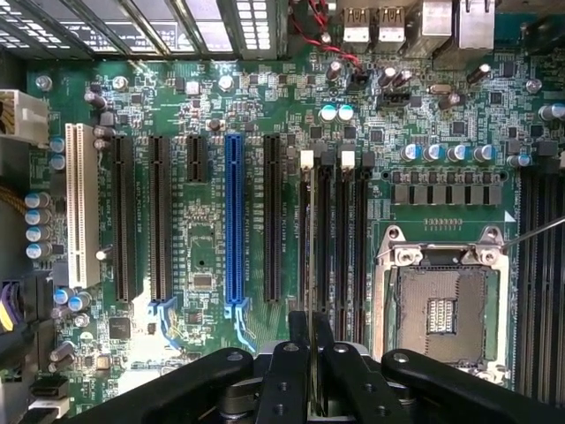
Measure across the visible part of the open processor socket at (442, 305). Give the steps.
Actual size ≈ 7.7 cm
Endpoints: (373, 305), (508, 305)
Size in the image = 508 - 373 = 135 px
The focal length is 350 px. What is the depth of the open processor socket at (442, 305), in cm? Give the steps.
Depth = focal length × actual size / size in the image = 350 × 7.7 / 135 = 20.0 cm
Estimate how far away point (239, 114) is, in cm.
19.2
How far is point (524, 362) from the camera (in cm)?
19.6
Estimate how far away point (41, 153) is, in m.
0.19
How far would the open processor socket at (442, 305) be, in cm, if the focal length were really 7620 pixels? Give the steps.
Depth = focal length × actual size / size in the image = 7620 × 7.7 / 135 = 434.6 cm
